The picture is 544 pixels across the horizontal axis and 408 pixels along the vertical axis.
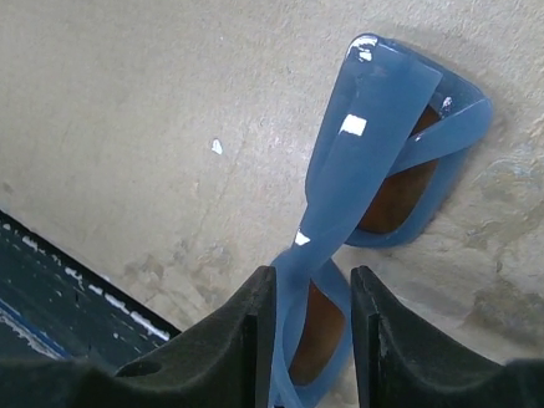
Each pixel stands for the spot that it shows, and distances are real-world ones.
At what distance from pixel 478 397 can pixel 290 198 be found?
143mm

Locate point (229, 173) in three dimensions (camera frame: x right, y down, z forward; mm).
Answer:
(-16, -12, 195)

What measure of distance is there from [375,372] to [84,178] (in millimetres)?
201

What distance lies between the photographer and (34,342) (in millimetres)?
309

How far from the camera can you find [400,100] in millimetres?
126

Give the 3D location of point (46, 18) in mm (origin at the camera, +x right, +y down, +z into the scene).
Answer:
(-101, -84, 233)

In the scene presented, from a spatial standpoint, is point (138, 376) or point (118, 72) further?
point (118, 72)

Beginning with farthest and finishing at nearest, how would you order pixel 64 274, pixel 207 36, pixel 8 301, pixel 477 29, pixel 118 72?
pixel 8 301
pixel 64 274
pixel 118 72
pixel 207 36
pixel 477 29

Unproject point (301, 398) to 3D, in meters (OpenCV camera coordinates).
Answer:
(0.011, 0.074, 0.182)

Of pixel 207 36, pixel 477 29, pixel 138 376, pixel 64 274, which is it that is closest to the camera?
pixel 138 376

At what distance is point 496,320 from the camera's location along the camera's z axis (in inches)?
5.78

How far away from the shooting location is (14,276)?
0.310 meters

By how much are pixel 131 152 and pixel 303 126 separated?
0.299 feet

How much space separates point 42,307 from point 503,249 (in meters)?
0.266

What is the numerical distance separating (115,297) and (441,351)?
0.212 m

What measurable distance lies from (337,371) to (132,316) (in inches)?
4.64

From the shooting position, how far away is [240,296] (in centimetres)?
11.6

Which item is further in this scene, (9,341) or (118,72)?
(9,341)

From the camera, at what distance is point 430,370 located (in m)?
0.070

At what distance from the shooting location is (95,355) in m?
0.282

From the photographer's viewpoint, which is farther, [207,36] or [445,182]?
[207,36]

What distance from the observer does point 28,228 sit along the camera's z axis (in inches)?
11.53

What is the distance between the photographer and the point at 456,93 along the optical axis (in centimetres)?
12.8
